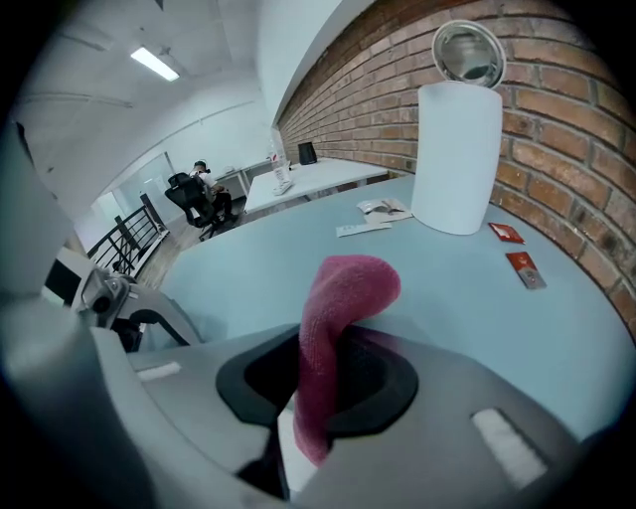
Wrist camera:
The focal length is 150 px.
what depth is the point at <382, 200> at 30.0 cm
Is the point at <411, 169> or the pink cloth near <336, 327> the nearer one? The pink cloth near <336, 327>
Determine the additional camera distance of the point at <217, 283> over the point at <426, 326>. 10.0 cm
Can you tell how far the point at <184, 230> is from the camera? 267.3 cm
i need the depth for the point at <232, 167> 264.7 cm
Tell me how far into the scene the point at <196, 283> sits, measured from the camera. 22.5 cm
